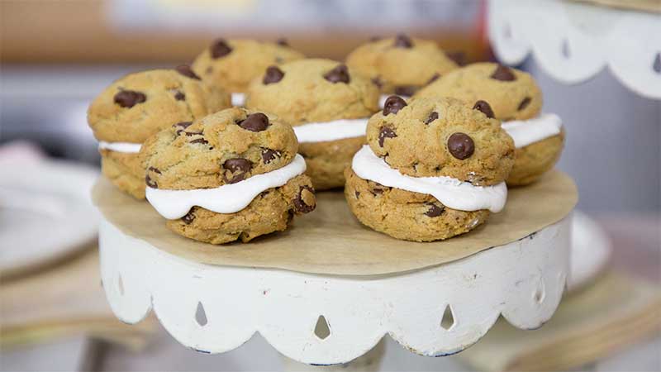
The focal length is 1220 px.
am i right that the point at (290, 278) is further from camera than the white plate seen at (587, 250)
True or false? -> False
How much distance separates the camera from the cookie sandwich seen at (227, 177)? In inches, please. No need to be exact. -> 22 inches
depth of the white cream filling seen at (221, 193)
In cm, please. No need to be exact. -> 55 centimeters
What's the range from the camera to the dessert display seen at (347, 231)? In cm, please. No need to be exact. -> 57 centimeters
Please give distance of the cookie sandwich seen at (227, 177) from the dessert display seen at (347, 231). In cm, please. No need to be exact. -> 6 centimeters
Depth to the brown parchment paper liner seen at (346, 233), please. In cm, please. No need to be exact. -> 57 centimeters
